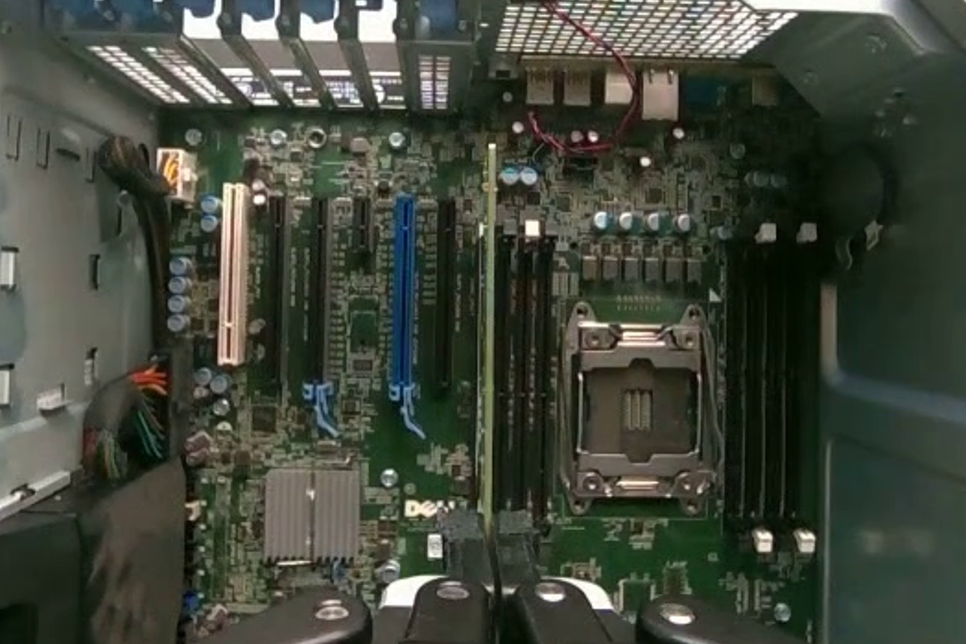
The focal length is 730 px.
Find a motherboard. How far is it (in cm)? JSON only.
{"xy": [380, 318], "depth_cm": 35.9}
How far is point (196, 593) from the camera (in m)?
0.350
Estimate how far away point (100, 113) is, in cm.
29.9
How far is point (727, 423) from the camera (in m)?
0.358
